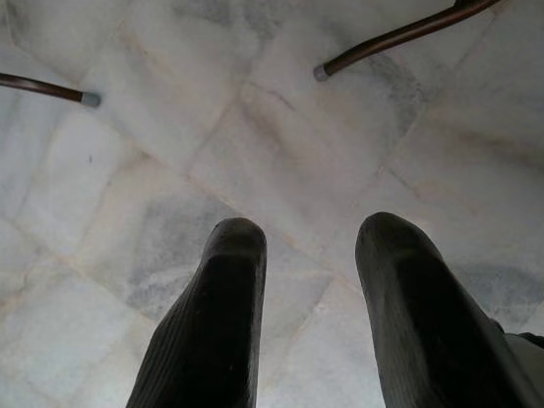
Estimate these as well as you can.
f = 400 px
Which one is closer up, pixel (x=123, y=376) or pixel (x=10, y=37)?
pixel (x=123, y=376)
Which one is closer up, pixel (x=119, y=262) or pixel (x=487, y=166)?
pixel (x=487, y=166)
Tell me the distance from the camera to pixel (x=289, y=210). Report lengths in m. No need to be exact.
0.67
How far is pixel (x=253, y=75) from me, looking through this camera? Report lengths in m. No need to be exact.
0.70
